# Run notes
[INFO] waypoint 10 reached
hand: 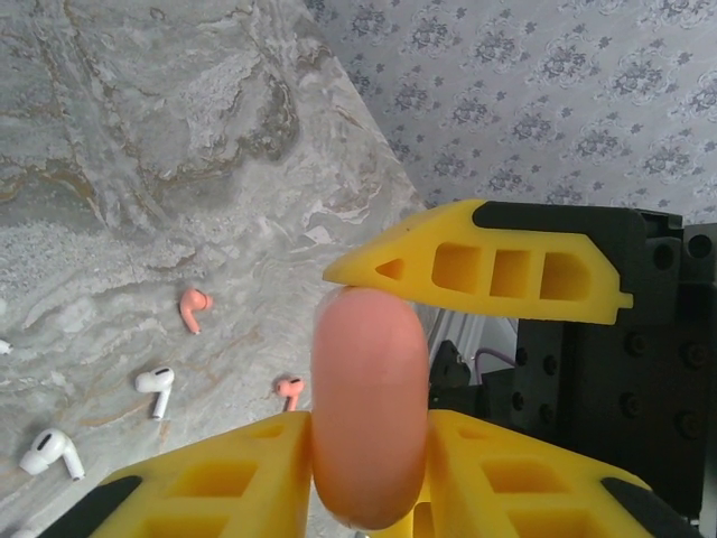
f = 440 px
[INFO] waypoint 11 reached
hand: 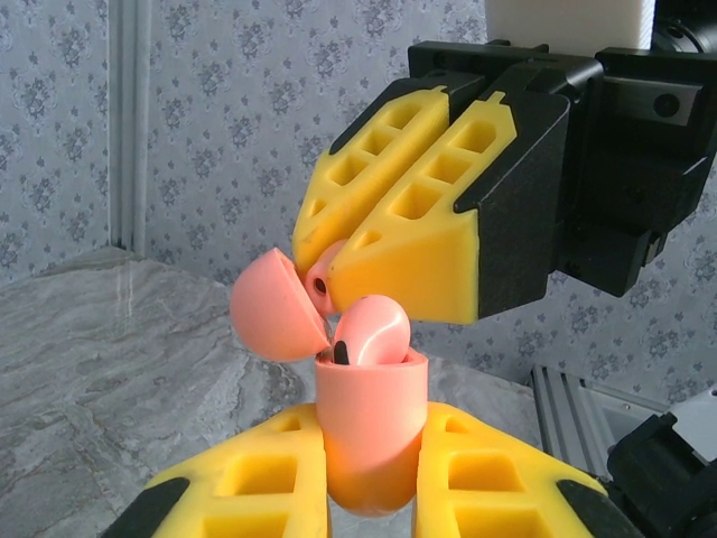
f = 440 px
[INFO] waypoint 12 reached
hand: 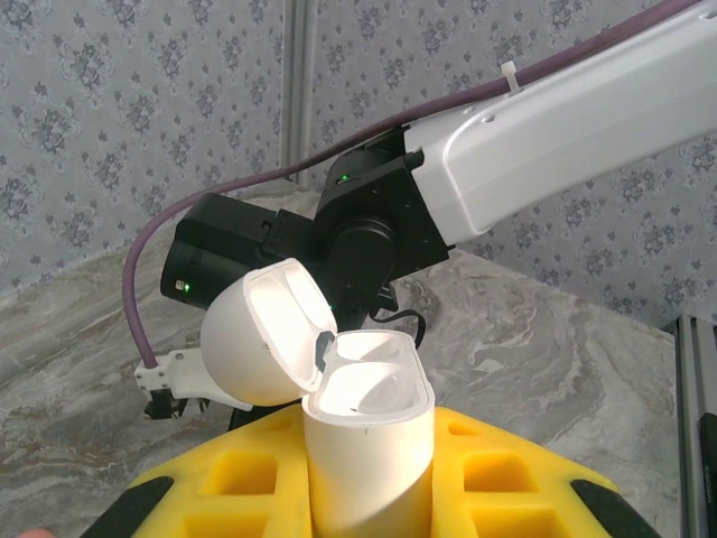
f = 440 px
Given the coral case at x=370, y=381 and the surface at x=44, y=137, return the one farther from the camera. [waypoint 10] surface at x=44, y=137
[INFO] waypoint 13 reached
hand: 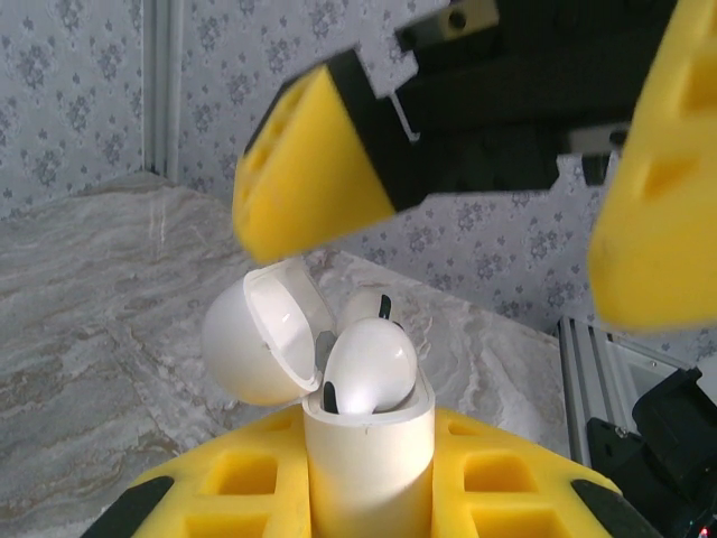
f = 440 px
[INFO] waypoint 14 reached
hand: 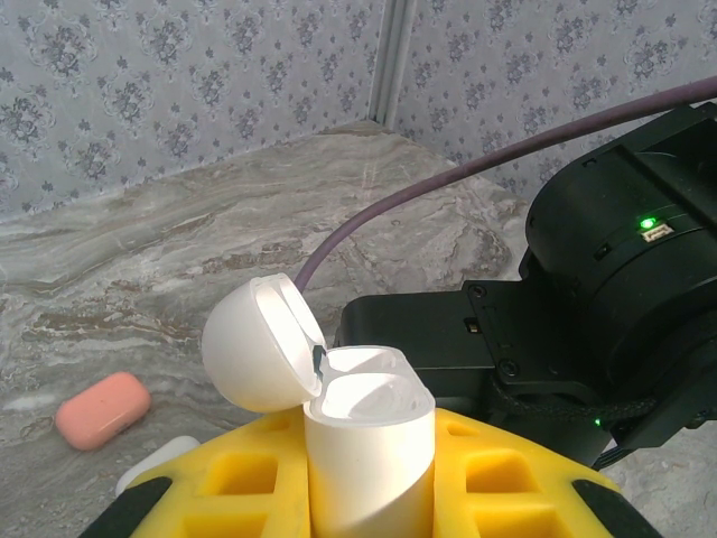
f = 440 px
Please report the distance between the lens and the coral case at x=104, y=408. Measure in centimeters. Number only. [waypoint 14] 32.4
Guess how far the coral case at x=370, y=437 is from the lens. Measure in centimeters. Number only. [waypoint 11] 7.2
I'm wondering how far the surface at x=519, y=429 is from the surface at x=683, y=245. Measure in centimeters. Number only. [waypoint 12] 39.8
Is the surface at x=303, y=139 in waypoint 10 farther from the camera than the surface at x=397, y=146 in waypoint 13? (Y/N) Y
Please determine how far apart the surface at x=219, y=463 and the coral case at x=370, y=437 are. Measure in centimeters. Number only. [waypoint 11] 2.4
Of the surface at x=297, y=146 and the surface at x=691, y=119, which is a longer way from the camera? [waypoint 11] surface at x=297, y=146
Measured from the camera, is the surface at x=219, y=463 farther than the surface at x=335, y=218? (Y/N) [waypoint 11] N
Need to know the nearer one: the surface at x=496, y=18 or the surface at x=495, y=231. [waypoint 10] surface at x=495, y=231
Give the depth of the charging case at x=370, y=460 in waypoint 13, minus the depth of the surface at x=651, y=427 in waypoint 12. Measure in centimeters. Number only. -40.4
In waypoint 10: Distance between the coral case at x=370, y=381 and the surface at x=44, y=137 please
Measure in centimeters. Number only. 30.0
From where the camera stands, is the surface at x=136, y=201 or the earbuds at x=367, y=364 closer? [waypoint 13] earbuds at x=367, y=364
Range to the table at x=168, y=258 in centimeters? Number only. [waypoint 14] 48.4
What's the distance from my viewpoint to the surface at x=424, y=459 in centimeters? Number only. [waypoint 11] 6.7
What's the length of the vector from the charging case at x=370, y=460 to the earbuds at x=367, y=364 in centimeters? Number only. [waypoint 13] 1.4
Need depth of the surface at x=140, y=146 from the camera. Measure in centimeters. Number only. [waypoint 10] 32.2
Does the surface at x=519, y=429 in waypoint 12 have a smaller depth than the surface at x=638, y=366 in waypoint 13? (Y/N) Y
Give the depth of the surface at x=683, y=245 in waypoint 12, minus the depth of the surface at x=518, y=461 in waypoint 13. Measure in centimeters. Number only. 55.0
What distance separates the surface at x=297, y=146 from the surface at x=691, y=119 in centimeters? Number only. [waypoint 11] 61.9
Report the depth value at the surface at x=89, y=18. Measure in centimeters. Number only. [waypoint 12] 48.5
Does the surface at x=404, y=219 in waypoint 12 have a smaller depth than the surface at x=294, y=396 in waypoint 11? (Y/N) Y
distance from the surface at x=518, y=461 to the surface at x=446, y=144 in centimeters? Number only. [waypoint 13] 9.5
